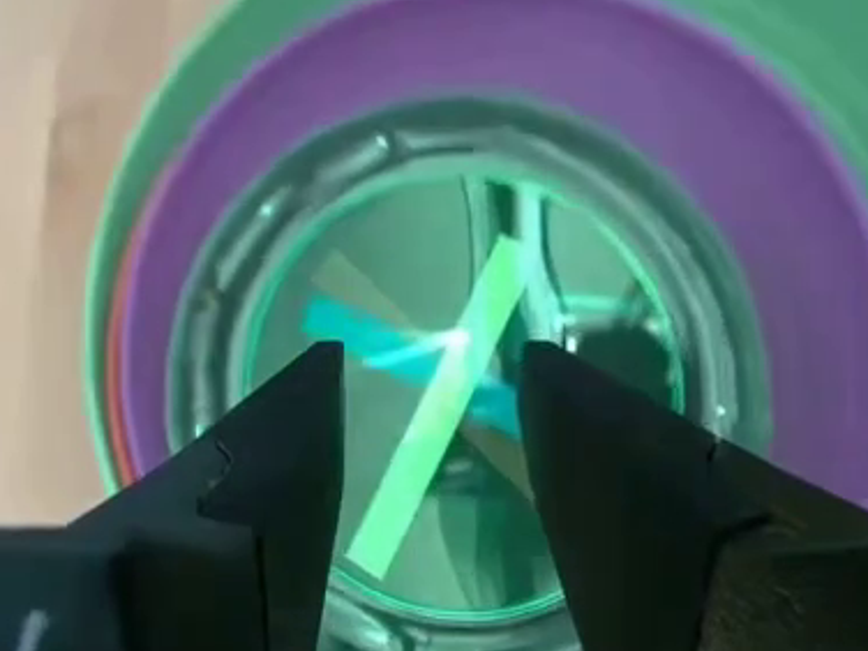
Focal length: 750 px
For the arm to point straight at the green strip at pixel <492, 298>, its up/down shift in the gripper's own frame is 0.029 m down.
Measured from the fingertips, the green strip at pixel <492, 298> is 0.109 m away.
